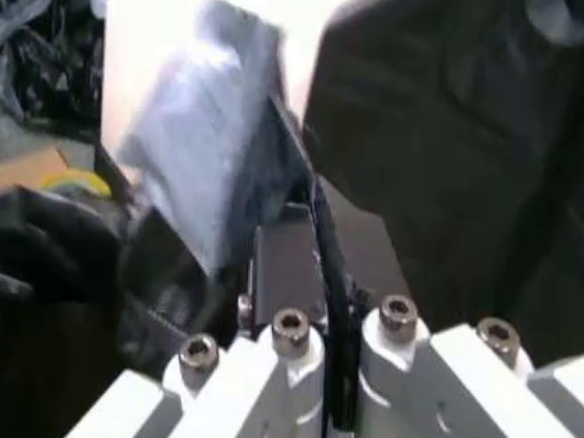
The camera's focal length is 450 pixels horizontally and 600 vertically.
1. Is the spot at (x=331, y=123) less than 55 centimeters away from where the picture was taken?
Yes
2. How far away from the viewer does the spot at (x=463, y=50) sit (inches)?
Estimated at 13 inches.
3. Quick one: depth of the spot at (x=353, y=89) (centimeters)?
Depth: 37 centimeters.
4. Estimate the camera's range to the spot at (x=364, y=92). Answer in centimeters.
Close to 37 centimeters.
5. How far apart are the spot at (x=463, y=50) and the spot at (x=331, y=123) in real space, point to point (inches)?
Roughly 4 inches.
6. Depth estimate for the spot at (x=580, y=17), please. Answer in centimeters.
Close to 29 centimeters.
